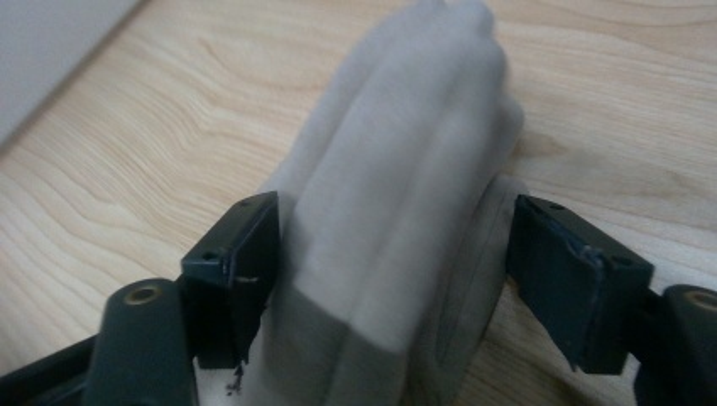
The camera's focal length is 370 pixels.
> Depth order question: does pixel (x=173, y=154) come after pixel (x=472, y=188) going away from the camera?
Yes.
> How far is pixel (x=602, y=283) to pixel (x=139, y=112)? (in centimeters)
21.1 centimetres.
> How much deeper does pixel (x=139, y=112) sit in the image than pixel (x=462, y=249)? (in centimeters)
9.7 centimetres.
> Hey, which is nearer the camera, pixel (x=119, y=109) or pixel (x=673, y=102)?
Pixel (x=673, y=102).
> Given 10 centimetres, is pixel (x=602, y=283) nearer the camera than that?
Yes.
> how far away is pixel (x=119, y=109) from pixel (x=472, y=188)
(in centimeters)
19.4 centimetres.
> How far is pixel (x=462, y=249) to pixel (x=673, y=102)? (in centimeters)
8.7 centimetres.
